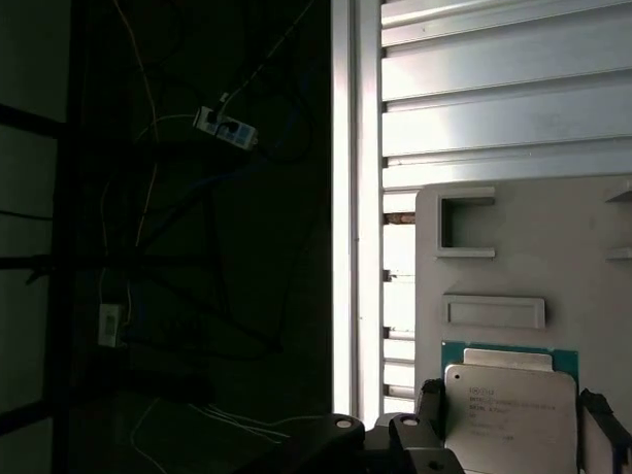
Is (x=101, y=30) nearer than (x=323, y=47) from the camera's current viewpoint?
No

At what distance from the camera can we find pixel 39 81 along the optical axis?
128.6 centimetres

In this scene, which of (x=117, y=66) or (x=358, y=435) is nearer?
(x=358, y=435)

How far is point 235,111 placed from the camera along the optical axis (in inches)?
46.88

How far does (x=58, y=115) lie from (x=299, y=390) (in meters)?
1.18

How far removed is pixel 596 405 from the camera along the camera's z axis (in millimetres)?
126

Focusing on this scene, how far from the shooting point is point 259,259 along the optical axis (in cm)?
113.8

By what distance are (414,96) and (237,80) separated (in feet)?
3.46

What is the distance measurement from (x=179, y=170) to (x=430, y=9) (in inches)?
43.63

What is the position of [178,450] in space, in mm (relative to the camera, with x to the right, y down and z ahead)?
(-415, 648, 1212)

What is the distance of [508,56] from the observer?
0.23 meters

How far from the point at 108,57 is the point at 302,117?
76.6cm

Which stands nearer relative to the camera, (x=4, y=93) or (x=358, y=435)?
(x=358, y=435)

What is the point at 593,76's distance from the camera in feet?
0.76

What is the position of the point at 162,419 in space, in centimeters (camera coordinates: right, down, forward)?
(-47.2, 56.2, 123.2)

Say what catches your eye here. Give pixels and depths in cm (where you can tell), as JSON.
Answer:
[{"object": "grey plate", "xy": [524, 259]}, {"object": "low rectangular holder", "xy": [494, 311]}, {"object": "chip", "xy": [510, 408], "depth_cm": 13.5}]

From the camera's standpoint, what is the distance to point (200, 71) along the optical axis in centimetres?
124.4

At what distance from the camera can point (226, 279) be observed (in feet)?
3.85
